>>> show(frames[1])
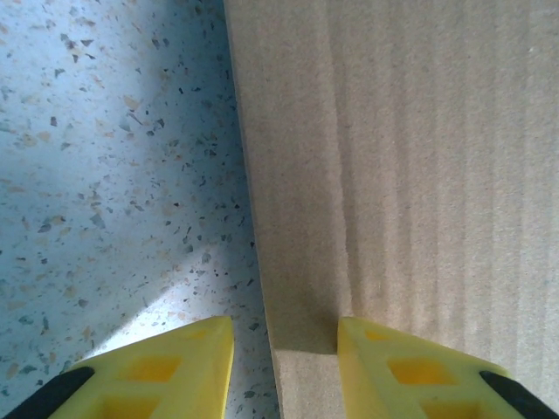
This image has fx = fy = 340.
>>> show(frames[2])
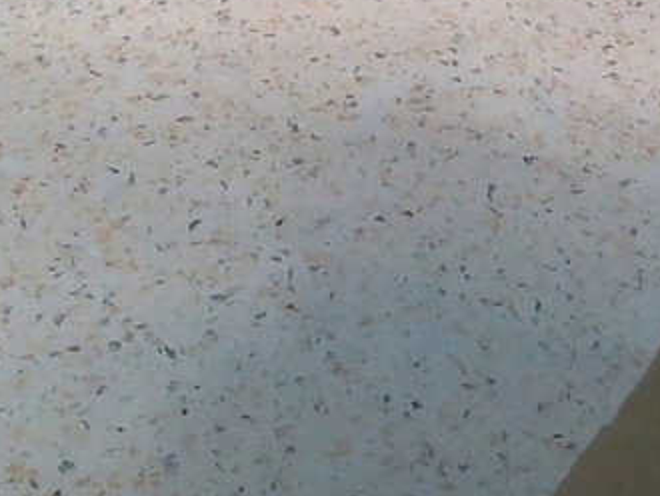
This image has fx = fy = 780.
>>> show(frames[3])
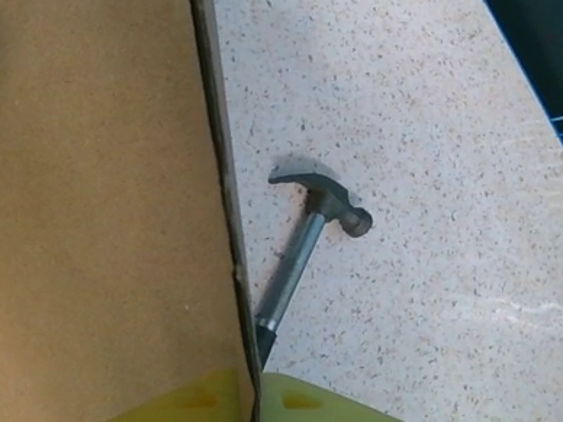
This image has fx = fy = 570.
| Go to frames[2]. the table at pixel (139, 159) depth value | 23.6 centimetres. |
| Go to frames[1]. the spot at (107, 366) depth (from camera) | 6.4 centimetres. |
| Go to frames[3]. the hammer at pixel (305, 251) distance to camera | 30.6 centimetres. |
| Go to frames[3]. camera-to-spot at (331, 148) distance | 33.6 centimetres. |
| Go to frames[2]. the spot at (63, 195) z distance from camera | 22.8 centimetres. |
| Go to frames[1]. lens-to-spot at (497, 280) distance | 11.6 centimetres. |
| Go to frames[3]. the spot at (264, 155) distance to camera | 30.6 centimetres. |
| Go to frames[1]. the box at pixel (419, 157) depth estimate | 10.1 centimetres. |
